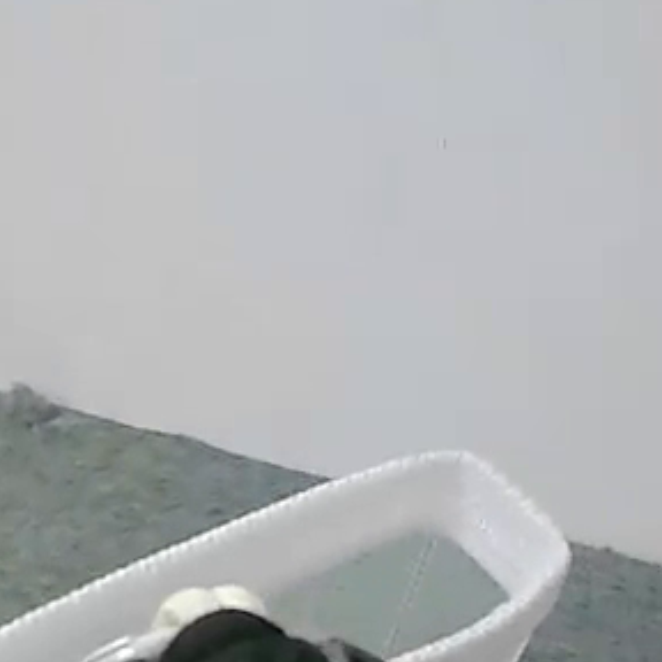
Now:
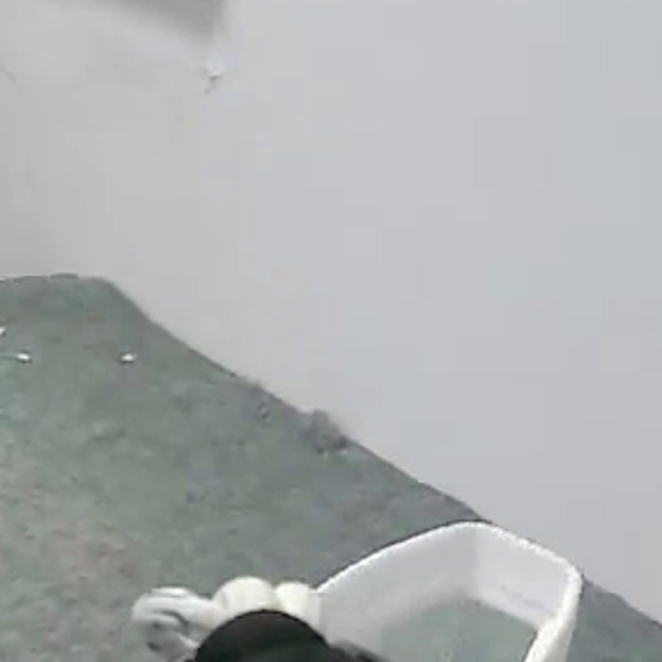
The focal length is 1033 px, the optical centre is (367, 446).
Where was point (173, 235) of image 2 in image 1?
out of view
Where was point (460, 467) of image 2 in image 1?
[184, 401]
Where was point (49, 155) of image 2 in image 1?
out of view
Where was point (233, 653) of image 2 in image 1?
on the gripper
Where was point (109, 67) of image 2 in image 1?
out of view
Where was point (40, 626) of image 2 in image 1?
out of view
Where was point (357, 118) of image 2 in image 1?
out of view
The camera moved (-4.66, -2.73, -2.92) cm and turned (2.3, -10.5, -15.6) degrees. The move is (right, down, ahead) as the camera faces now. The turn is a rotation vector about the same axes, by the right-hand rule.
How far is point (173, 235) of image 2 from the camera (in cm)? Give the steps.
Same point in image 1: out of view, so can't triangulate
Estimated depth ≈ 73.9 cm
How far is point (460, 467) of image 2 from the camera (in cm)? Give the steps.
Same point in image 1: (184, 401)
Lens distortion: small
Corrected for the turn = (184, 401) rotated by (-2.3, 10.5, 15.6) degrees = (386, 421)
Parallax in x = 386 − 460 = -74 px
Pixels from centre = 386 − 367 = 19 px
Depth = (focal length × move right − pixels from centre × move ahead) / parallax = (1033 × (-4.66) − 19 × (-2.92)) / (-74) = (-4813.78 − (-55.48)) / (-74) = -4758.3 / (-74) = 64.3 cm
